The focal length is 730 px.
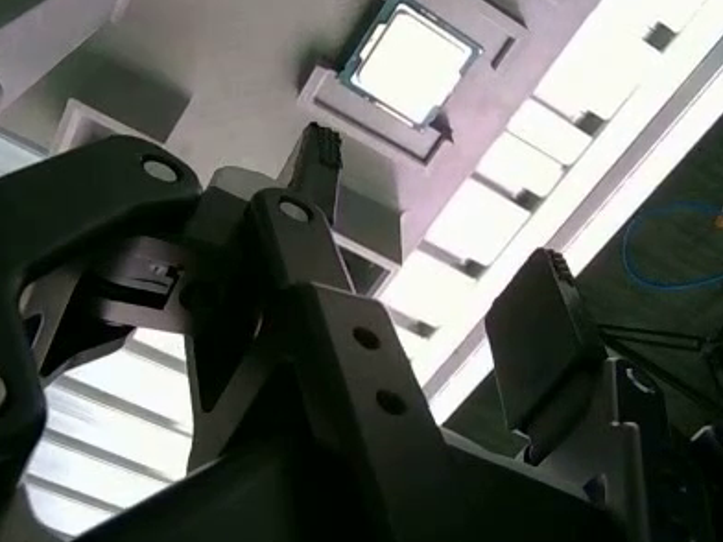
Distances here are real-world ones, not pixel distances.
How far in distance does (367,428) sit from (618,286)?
54.11 inches

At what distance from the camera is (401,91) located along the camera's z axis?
258 mm

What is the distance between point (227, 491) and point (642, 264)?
4.499ft

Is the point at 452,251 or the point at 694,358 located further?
the point at 694,358

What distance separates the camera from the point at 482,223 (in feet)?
1.024

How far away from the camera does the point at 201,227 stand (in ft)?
0.359

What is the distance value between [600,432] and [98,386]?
0.309m

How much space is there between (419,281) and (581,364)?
202 mm

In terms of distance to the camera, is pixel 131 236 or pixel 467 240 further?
pixel 467 240

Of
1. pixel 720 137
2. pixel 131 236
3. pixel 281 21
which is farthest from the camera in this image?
pixel 720 137

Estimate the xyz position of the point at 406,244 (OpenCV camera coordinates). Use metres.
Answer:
(0.019, -0.011, 0.311)

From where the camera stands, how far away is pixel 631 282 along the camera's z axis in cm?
135.6

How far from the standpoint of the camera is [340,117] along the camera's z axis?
0.874 feet

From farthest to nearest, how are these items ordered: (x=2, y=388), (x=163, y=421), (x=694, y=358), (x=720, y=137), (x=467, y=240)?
(x=694, y=358), (x=720, y=137), (x=163, y=421), (x=467, y=240), (x=2, y=388)

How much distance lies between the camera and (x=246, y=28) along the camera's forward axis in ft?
0.853

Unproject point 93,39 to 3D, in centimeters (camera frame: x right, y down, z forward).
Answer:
(-9.7, -8.3, 26.3)

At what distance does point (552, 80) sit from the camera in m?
0.276

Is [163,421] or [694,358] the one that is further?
[694,358]

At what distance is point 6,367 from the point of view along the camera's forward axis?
6.8 centimetres

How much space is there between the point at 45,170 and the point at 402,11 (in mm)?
173

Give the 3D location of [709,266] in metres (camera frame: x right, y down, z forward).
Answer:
(0.643, -0.009, 1.330)

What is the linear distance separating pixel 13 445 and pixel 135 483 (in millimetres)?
370

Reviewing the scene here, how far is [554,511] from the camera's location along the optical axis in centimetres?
8.6
